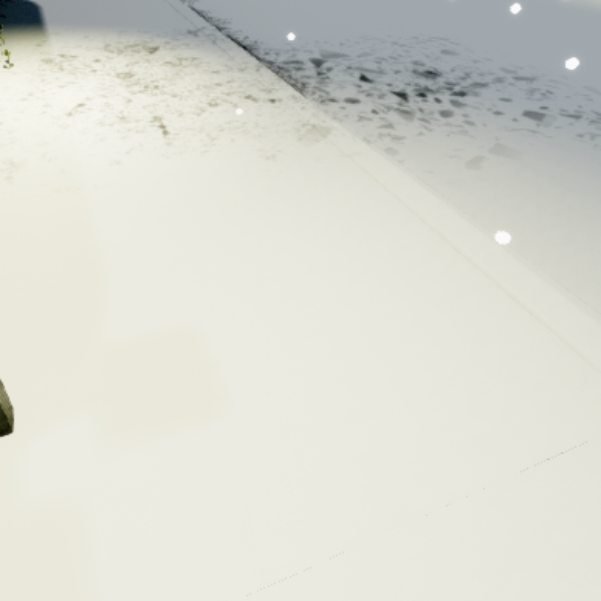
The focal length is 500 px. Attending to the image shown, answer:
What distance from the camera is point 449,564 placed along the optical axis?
2471 millimetres

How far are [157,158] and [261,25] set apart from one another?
7581 millimetres

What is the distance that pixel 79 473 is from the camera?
257 cm

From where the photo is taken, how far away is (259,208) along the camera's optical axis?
4548mm

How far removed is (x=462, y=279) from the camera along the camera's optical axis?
4.04 m

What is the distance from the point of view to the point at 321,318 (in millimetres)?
3574

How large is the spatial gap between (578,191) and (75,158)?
5.67m

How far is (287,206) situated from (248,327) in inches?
63.5

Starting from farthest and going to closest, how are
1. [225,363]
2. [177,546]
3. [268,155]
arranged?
[268,155]
[225,363]
[177,546]

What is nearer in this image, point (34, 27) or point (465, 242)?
point (465, 242)

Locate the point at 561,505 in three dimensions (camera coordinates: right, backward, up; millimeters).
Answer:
(1298, -2736, -1011)

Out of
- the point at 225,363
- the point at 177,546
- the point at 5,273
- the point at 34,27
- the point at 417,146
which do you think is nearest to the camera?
the point at 177,546

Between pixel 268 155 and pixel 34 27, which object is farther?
pixel 34 27

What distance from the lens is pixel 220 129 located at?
5825 millimetres

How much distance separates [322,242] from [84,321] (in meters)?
2.01

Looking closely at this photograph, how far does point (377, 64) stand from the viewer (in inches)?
360

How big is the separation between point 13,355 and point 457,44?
11.0 metres

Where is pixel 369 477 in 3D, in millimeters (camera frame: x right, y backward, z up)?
(346, -2738, -907)

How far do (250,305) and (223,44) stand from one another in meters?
6.89

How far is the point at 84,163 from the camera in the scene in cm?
495

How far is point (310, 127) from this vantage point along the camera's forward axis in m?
6.05

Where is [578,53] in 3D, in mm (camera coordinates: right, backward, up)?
(5932, -10636, 5346)

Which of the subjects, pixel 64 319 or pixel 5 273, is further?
pixel 5 273
